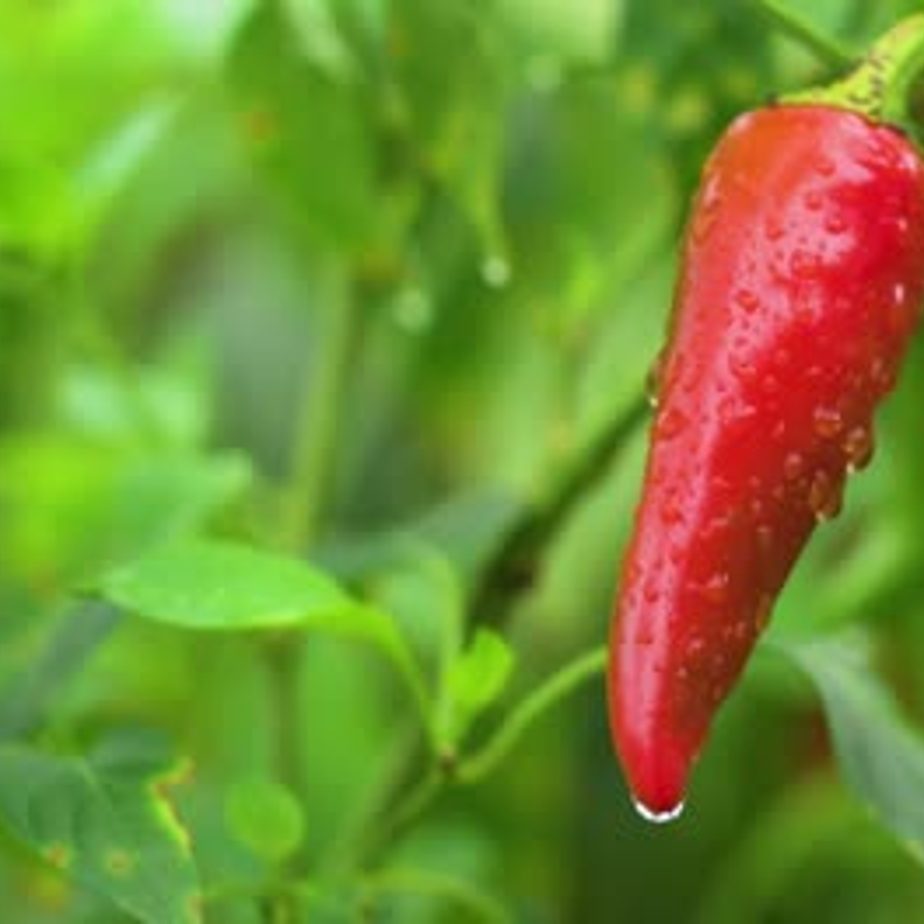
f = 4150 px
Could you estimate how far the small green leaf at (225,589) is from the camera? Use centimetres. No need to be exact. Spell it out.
forty-five centimetres
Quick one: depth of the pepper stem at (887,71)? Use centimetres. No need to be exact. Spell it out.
forty-four centimetres
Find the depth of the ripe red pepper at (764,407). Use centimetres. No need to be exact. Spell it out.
forty-one centimetres
